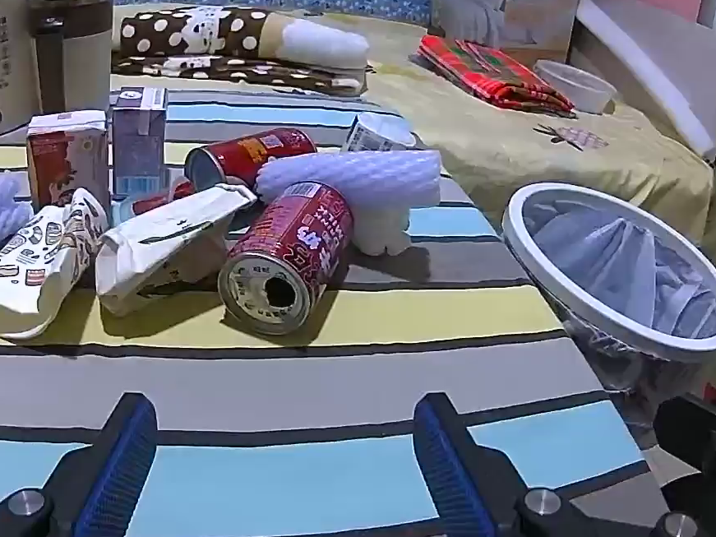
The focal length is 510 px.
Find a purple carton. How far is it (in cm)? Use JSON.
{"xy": [136, 142], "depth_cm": 32.8}
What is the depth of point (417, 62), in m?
1.14
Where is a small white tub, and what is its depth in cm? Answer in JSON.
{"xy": [377, 134], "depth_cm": 32.6}
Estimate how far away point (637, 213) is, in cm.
43.9
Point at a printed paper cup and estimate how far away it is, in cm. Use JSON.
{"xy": [40, 270], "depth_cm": 23.3}
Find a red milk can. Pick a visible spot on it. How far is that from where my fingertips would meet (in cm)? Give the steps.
Where the fingertips would meet: at (288, 402), depth ≈ 13.1 cm
Red milk can: at (283, 261), depth ≈ 23.2 cm
Forward = object depth - fingertip depth = 23.2 - 13.1 = 10.1 cm
Right of the fingertips ≈ -0.2 cm
Down from the fingertips ≈ -3.9 cm
Straight-line distance = √(forward² + right² + down²) = √(10.1² + (-0.2)² + (-3.9)²) = 10.8 cm
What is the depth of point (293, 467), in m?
0.20
